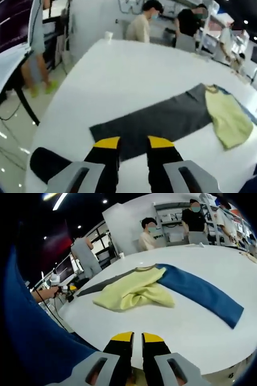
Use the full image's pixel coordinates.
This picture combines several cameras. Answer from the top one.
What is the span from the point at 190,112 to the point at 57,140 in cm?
33.8

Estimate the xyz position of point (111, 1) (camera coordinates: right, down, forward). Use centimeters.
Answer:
(-42.2, -214.4, 164.8)

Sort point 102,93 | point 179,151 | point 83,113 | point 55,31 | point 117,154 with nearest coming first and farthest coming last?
1. point 117,154
2. point 179,151
3. point 83,113
4. point 102,93
5. point 55,31

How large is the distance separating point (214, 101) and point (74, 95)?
501mm

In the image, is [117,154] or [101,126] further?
[101,126]

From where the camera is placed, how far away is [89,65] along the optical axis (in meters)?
0.411

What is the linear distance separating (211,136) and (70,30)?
8.297ft

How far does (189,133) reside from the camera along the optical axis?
8.42 inches

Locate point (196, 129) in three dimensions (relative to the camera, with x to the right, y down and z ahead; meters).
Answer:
(0.174, 0.089, 0.221)

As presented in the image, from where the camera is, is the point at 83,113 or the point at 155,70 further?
the point at 155,70

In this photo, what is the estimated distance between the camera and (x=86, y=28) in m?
1.877

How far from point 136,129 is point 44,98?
168.4 cm

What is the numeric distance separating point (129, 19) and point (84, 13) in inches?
42.98

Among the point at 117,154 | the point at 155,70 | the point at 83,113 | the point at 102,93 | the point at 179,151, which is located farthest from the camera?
the point at 155,70

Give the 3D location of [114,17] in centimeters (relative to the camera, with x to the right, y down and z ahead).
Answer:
(-34.3, -185.0, 196.1)

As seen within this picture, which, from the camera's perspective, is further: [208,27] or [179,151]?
[208,27]

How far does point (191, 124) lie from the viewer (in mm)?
232

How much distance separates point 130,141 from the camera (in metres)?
0.193

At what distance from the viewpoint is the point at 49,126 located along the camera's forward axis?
182 mm

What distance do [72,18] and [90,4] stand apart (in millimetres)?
495

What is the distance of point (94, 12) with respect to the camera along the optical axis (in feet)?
5.624

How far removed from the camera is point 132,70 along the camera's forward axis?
0.417 meters

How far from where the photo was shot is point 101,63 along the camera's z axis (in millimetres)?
435
